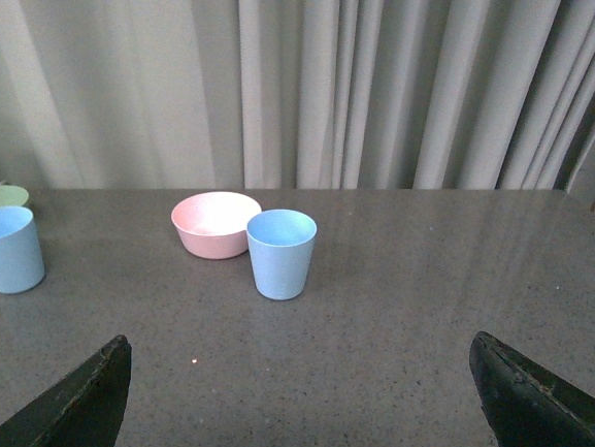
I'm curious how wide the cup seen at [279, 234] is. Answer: 6.5cm
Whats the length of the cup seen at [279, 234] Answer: 10.3cm
